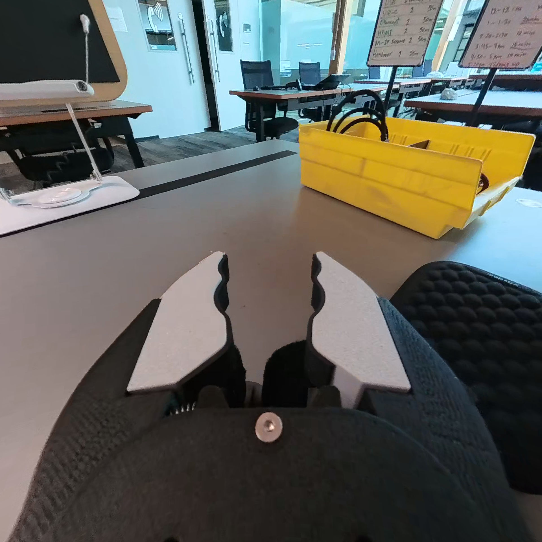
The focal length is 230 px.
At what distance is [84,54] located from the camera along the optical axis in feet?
1.09

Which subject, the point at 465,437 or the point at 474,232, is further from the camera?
the point at 474,232

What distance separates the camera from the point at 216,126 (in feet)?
15.52

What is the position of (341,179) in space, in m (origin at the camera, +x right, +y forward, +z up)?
(0.118, 0.379, 0.152)

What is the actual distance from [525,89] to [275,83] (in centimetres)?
433.7

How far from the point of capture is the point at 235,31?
413.7 cm

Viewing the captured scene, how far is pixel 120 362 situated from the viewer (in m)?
0.07

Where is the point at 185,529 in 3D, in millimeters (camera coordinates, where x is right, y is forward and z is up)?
(-14, 37, -42)

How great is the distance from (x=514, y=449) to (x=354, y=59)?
587.2 cm

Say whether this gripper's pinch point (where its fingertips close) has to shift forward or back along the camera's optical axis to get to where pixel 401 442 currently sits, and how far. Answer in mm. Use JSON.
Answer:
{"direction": "back", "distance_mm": 96}

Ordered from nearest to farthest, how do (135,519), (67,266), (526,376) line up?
1. (135,519)
2. (526,376)
3. (67,266)

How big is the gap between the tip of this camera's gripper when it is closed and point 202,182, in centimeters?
41.2

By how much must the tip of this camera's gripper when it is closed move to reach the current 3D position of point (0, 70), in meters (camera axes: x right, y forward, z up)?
(-0.342, 0.144, 0.245)

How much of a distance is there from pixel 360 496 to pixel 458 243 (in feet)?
1.18

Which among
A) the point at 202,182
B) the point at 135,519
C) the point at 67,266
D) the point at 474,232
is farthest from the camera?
the point at 202,182

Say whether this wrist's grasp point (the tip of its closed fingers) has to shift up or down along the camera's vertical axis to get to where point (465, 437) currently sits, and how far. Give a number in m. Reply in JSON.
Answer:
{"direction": "down", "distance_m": 0.047}

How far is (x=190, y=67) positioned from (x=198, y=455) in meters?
5.46

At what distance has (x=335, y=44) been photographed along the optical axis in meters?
3.58

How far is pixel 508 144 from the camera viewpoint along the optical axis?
346 mm

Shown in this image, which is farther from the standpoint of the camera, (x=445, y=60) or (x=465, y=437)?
(x=445, y=60)

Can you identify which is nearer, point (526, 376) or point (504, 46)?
point (526, 376)

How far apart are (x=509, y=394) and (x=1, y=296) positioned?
439 mm

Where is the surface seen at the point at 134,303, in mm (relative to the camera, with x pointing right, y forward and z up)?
(-136, 227, -33)

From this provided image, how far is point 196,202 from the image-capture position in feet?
1.34

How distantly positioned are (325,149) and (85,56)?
379mm

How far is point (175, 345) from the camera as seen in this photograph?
72 millimetres

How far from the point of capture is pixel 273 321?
0.687ft
